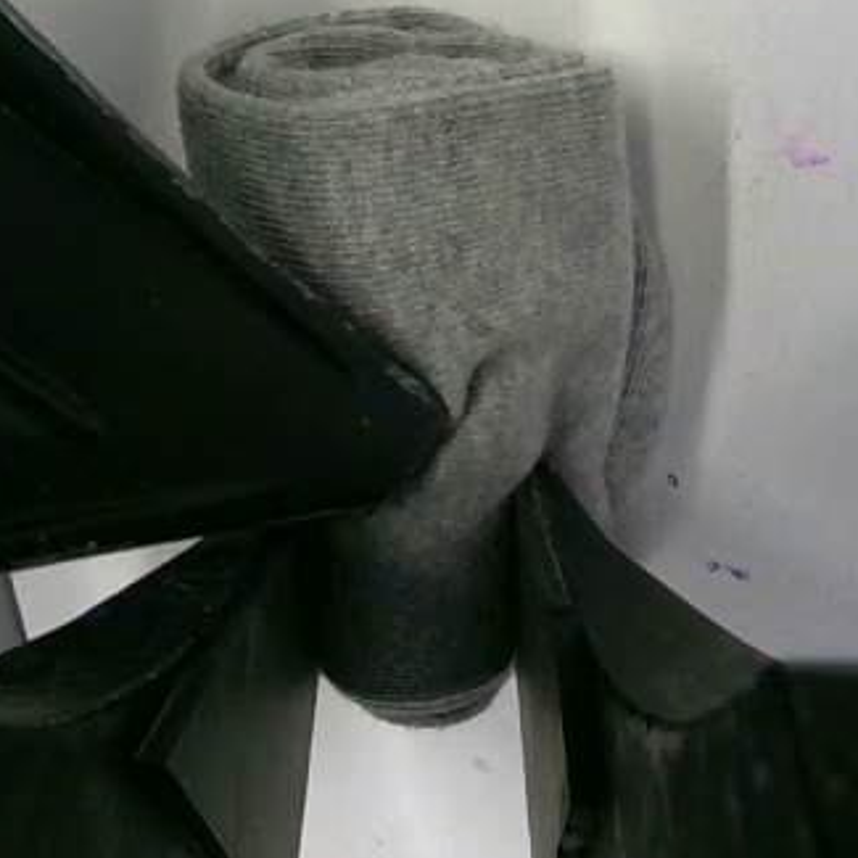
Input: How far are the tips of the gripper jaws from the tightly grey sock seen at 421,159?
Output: 0.056 m
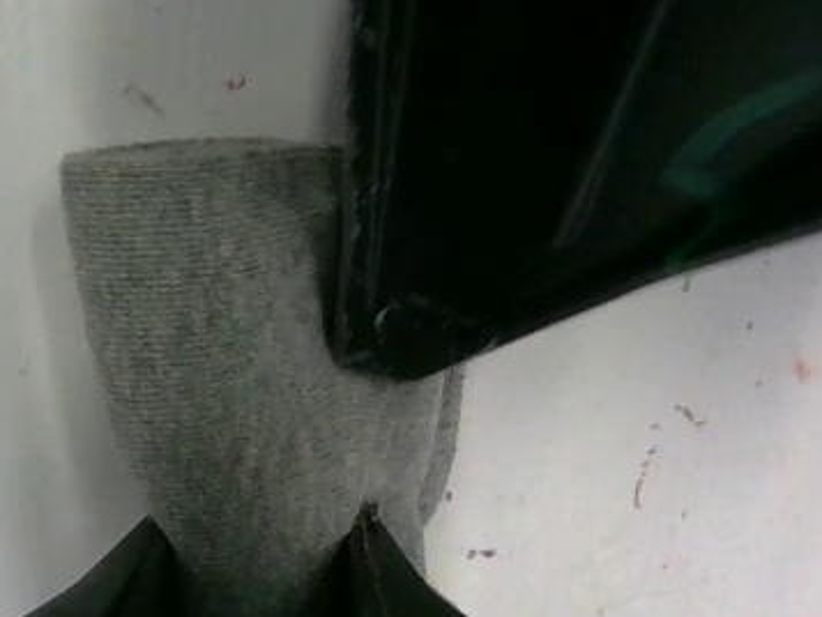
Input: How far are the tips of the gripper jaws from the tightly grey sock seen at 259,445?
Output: 0.036 m
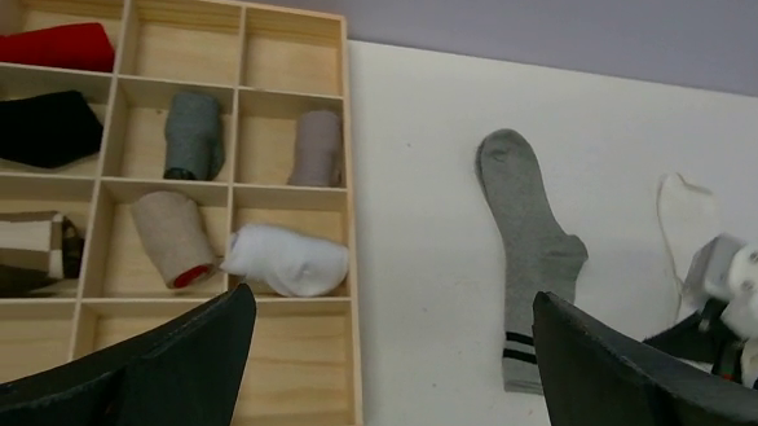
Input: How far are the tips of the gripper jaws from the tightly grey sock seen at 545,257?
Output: 0.449 m
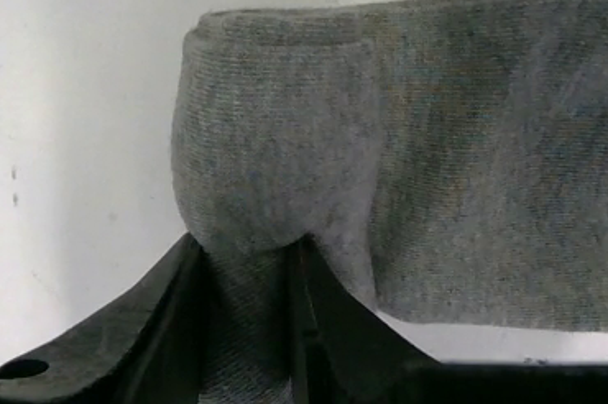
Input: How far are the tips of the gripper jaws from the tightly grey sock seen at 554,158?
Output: 0.073 m
